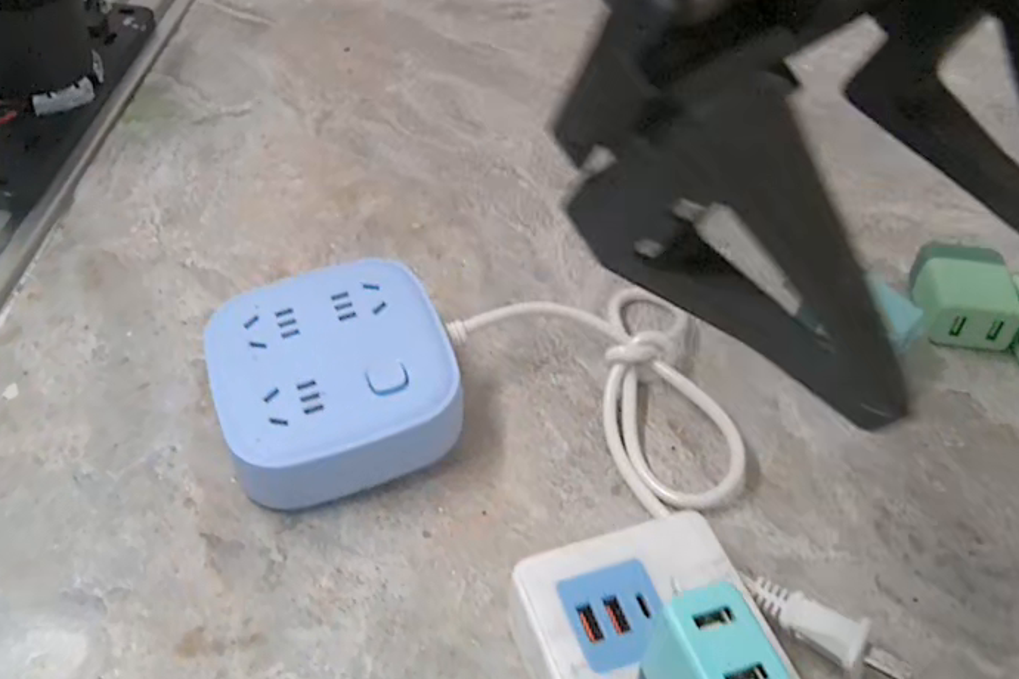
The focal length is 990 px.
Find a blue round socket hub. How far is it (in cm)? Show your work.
Position in the image: (328, 356)
Edges: (220, 420), (449, 341)
Size in the image = √((449 - 220)² + (420 - 341)²) = 242 px
True size ≈ 9.7 cm
Distance from the camera = focal length × true size / size in the image = 990 × 9.7 / 242 = 39.7 cm
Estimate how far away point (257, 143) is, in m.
0.587
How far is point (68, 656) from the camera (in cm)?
35.2
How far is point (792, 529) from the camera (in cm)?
41.3
